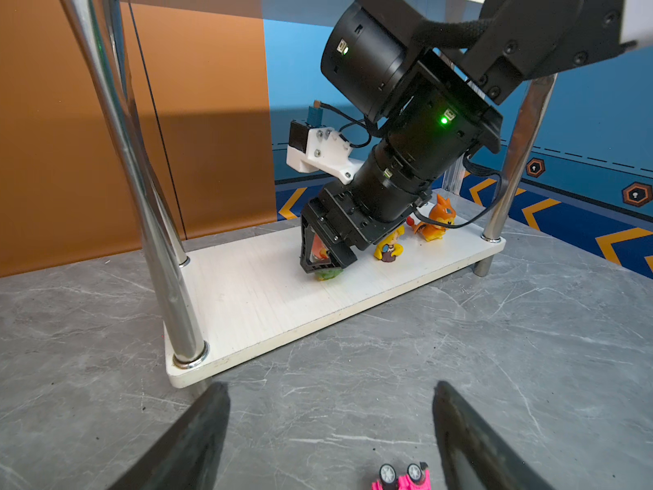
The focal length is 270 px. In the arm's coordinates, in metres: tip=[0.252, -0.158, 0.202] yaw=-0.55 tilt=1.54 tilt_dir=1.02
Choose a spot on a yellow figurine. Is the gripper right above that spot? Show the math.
Yellow figurine: pixel (390, 250)
Where the gripper would land: below the image
Error right in the image ≈ 0.093 m
Error up in the image ≈ 0.275 m
Image right, in the arm's axes = (cos(yaw), sin(yaw)) = (cos(-0.55), sin(-0.55)) = (0.853, -0.523)
Image up, in the arm's axes = (-sin(yaw), cos(yaw)) = (0.523, 0.853)
Move = error right × image right + error up × image up = 0.093 × (0.853, -0.523) + 0.275 × (0.523, 0.853) = (0.223, 0.186) m
Goal = tip + move = (0.252, -0.158) + (0.223, 0.186) = (0.475, 0.028) m
Length of the move = √(0.223² + 0.186²) = 0.290 m
Lined up (within 0.02 m)? 0.290 ≥ 0.02, so no
